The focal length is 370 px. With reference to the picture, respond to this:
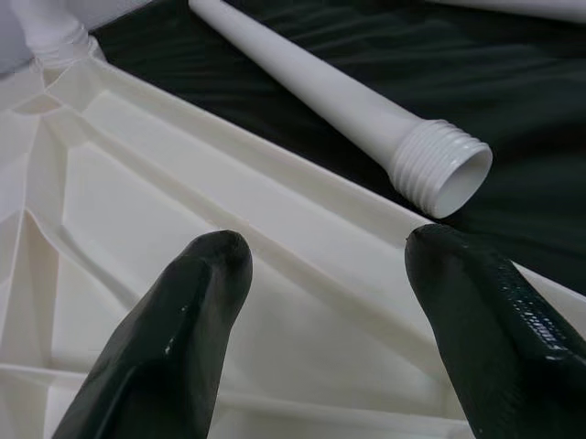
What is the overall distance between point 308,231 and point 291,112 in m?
0.131

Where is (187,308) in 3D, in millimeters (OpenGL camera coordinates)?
(-18, -15, -62)

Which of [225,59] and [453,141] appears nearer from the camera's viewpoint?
[453,141]

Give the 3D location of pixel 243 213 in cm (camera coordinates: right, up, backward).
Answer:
(-2.8, 0.2, -19.8)

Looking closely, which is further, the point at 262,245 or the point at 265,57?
the point at 265,57

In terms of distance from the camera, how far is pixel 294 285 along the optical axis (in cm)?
16.8

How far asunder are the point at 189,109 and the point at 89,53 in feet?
0.763

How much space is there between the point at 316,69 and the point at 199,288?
222 mm

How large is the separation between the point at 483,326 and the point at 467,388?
16mm

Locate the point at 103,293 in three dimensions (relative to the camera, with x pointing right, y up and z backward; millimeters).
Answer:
(-95, -38, -182)

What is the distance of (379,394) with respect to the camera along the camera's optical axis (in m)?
0.133

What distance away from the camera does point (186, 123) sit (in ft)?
0.831

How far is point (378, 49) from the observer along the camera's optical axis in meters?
0.342

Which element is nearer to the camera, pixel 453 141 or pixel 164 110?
pixel 453 141

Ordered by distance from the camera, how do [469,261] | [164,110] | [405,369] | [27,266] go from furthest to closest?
1. [164,110]
2. [27,266]
3. [405,369]
4. [469,261]

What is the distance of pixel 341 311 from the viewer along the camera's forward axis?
0.510 feet

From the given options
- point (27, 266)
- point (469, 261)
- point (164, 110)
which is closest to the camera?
point (469, 261)

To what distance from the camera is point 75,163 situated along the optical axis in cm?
25.8

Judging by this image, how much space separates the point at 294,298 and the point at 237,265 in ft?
0.251

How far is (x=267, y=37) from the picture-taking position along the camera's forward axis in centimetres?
30.7

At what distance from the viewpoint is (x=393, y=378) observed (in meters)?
0.136

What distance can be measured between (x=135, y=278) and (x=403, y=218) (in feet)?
0.436

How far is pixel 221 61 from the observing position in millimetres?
358
